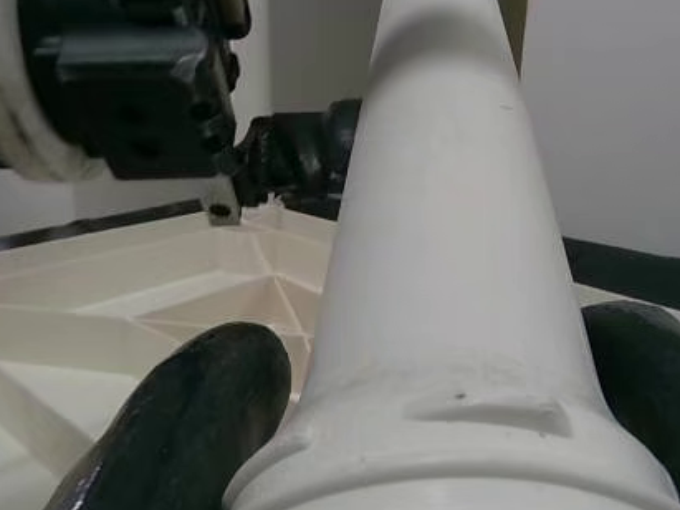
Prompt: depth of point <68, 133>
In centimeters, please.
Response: 13.3 centimeters

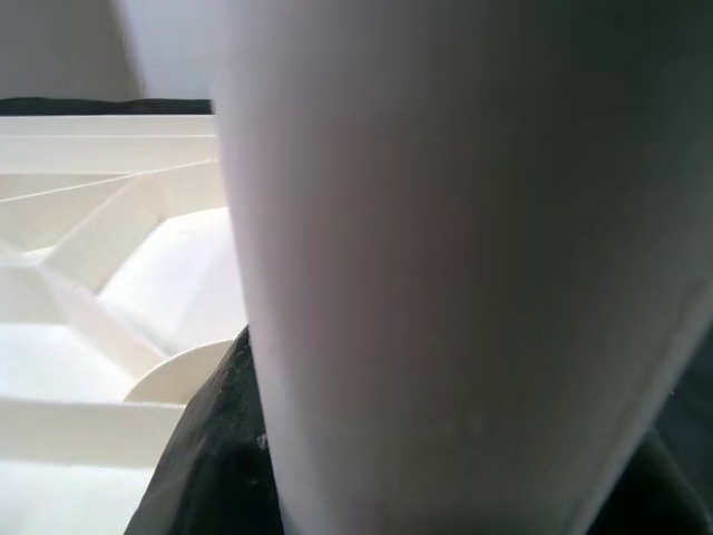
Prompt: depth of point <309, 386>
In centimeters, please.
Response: 6.1 centimeters

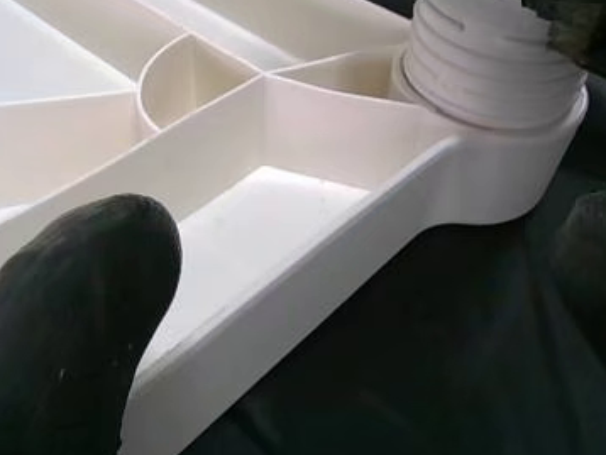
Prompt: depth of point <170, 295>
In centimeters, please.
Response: 9.8 centimeters

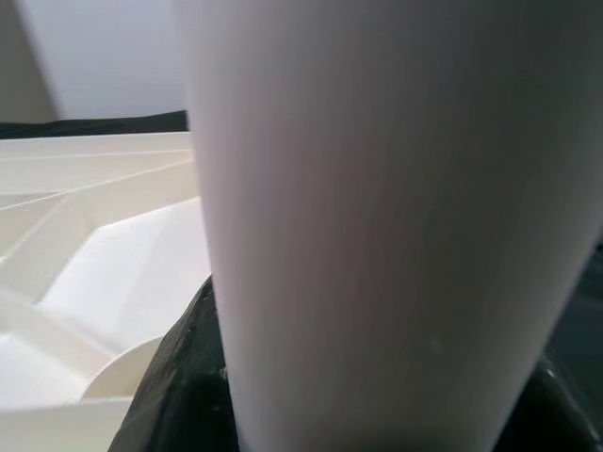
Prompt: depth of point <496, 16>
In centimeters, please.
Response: 4.0 centimeters

